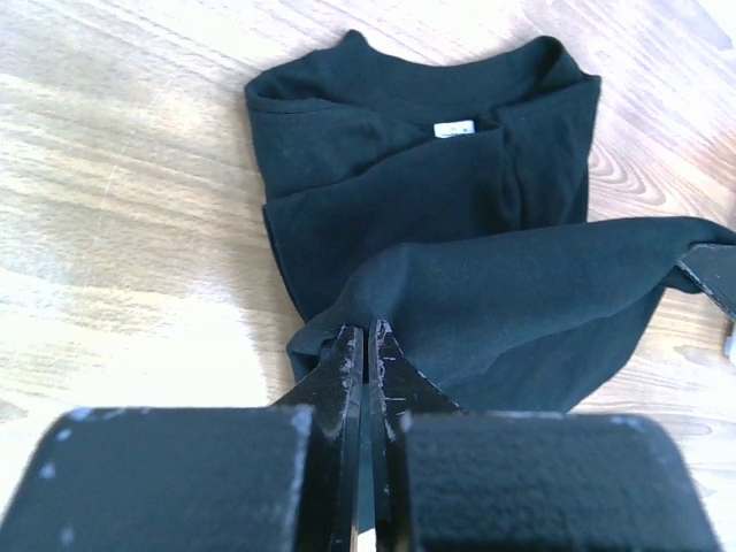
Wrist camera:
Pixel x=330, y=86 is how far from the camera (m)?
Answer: Roughly 0.227 m.
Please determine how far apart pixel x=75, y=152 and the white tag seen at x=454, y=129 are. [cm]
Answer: Approximately 19.7 cm.
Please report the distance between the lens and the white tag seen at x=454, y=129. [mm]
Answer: Roughly 271 mm from the viewpoint.
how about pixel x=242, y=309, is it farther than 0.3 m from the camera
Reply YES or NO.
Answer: NO
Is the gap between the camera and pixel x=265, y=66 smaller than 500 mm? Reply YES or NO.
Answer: YES
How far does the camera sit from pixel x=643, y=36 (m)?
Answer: Depth: 0.363 m.
